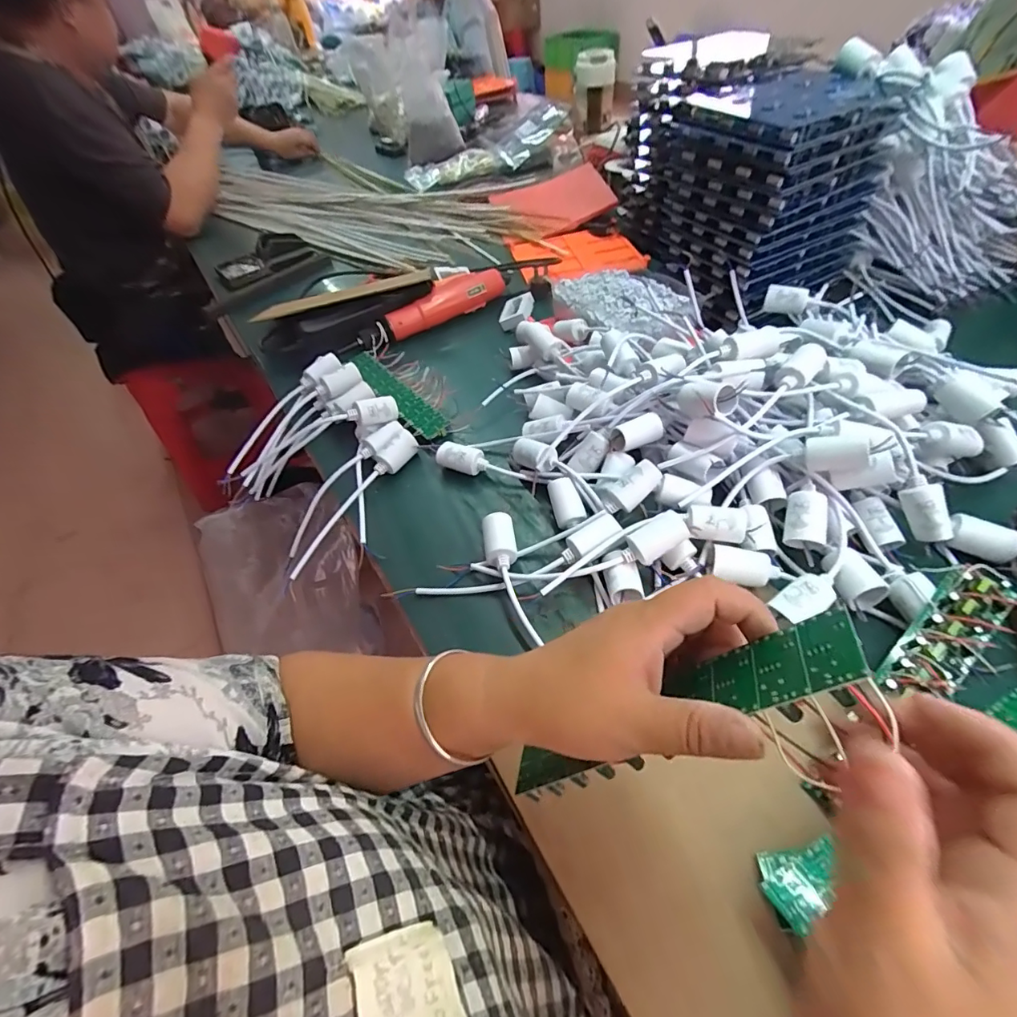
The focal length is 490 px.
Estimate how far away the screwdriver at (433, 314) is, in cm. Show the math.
Opposite edges: (343, 347), (506, 281)
Real size across the line of sight: about 26.0 cm
Size in the image = sqrt((506 - 343)^2 + (347 - 281)^2) = 176 px
Distance = focal length * real size / size in the image = 490 * 26.0 / 176 = 72.4 cm
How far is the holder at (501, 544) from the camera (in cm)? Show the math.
Opposite edges: (492, 512), (500, 570)
Real size across the line of sight: about 5.3 cm
Size in the image = sqrt((500 - 492)^2 + (570 - 512)^2) = 59 px
Distance = focal length * real size / size in the image = 490 * 5.3 / 59 = 44.0 cm
